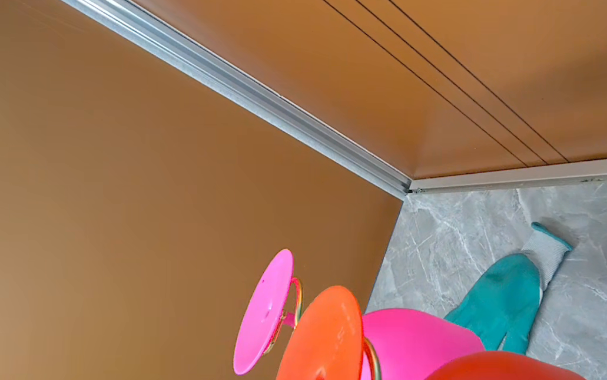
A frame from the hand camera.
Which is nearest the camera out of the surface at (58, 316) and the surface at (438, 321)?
surface at (438, 321)
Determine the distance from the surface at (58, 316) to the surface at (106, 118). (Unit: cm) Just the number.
29.6
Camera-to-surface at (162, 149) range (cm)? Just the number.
75.1
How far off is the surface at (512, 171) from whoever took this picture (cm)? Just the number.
58.6
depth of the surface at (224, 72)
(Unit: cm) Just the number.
76.2
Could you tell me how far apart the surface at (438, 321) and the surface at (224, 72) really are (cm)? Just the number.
60.2
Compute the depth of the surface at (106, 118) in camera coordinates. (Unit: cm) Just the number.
72.8
